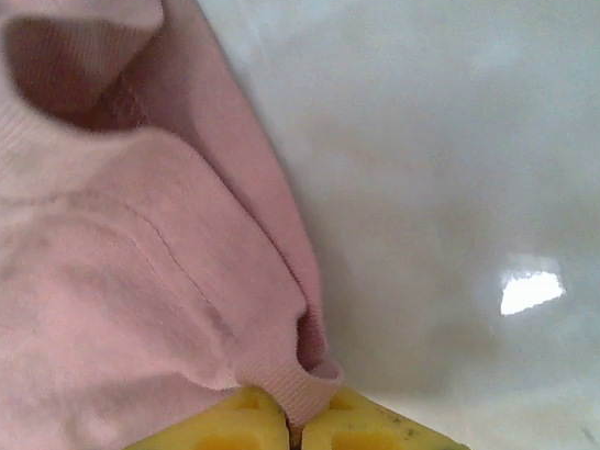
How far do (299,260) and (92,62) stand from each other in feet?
0.176

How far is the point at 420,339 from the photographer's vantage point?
0.303 ft

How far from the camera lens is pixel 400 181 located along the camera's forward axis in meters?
0.084

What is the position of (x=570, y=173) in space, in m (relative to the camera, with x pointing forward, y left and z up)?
(0.079, -0.049, 0.009)

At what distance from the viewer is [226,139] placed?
0.087 m

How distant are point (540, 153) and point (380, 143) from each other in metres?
0.029

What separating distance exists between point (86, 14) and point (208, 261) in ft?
0.170

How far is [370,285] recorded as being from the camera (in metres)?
0.091

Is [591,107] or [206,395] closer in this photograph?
[591,107]

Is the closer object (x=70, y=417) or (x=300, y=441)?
(x=300, y=441)

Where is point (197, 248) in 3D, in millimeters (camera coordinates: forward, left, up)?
(89, 21, -5)

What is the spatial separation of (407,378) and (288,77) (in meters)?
0.069

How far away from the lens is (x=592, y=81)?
0.244ft

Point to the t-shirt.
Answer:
[86,249]

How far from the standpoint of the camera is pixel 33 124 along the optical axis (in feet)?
0.225

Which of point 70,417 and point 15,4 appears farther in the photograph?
point 70,417

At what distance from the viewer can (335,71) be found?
0.266 ft

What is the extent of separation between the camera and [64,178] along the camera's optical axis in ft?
0.266
